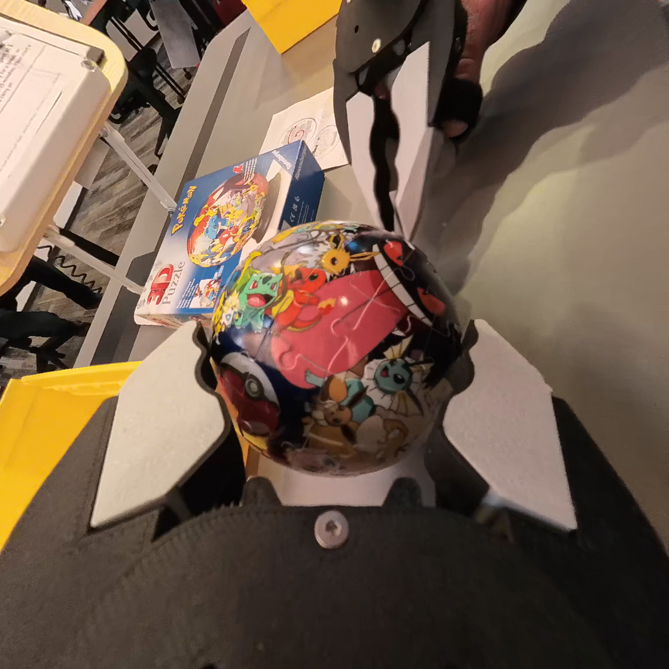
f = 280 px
Compare the depth of the point at (267, 382) and the point at (294, 652). Which is farther? point at (267, 382)
If I'm looking through this camera, how far away is the point at (190, 56) (centimeters)? Just the number. 274.9
Measure how much further back the point at (551, 52) is relative to the point at (422, 167). [centimeters] Just the number. 6.2
How far does the point at (408, 48) lie from the point of view of this shot (centimeters)? Just the number. 16.5
Say the depth of the point at (50, 444). [centimeters] Just the number. 32.5
how far apart the point at (422, 167) and the point at (551, 52)
[centimeters] Just the number. 19.3
